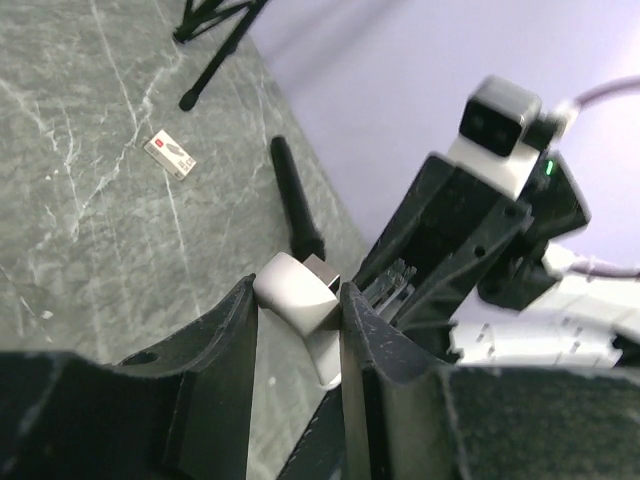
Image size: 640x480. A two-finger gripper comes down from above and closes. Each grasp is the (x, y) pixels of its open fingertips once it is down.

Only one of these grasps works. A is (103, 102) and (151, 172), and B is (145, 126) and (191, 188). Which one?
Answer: B

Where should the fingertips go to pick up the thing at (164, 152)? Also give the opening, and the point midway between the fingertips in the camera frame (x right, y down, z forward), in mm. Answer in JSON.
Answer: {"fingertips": [[148, 127], [187, 188]], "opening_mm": 82, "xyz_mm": [-175, -98, 455]}

